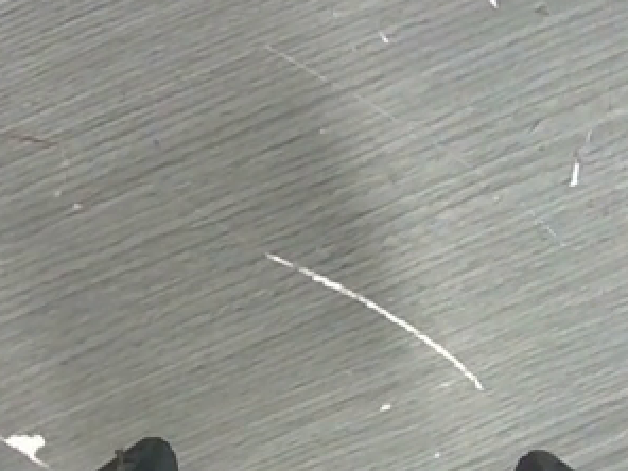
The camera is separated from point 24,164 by 279 mm.
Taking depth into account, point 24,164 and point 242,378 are 91 mm apart.
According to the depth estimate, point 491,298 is 285 mm from the camera.
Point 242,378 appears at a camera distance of 286 mm.
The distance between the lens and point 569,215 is 284 mm.
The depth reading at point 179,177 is 281 mm.
